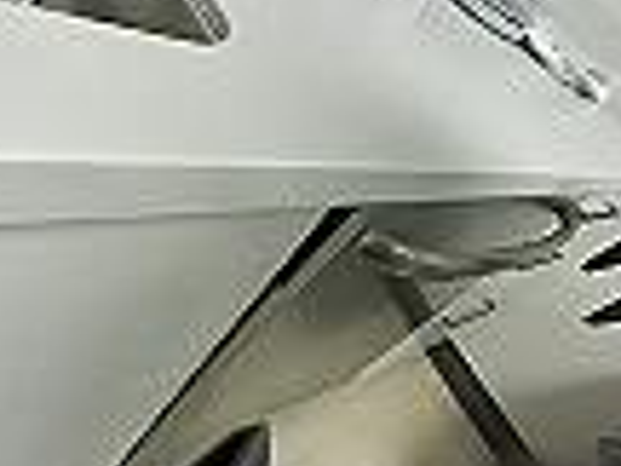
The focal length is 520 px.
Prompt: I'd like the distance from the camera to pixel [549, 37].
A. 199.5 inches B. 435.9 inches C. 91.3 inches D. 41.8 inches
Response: D.

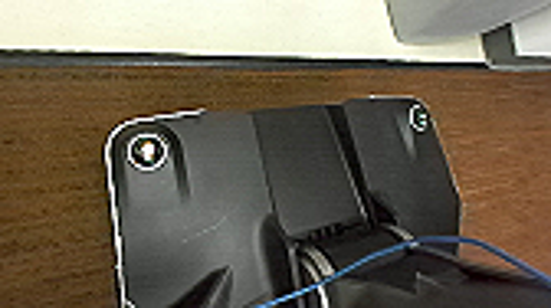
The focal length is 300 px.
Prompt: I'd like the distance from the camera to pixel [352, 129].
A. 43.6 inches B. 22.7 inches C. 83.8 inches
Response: B.

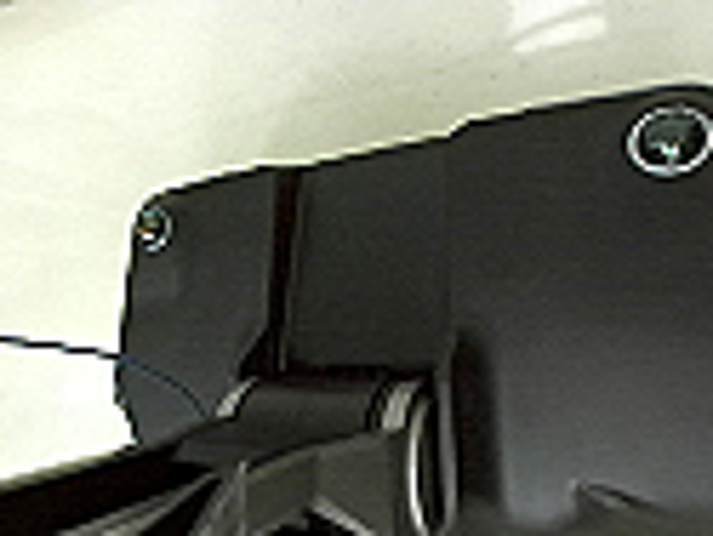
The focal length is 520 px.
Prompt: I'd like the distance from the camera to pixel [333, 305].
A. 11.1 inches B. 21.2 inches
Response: B.

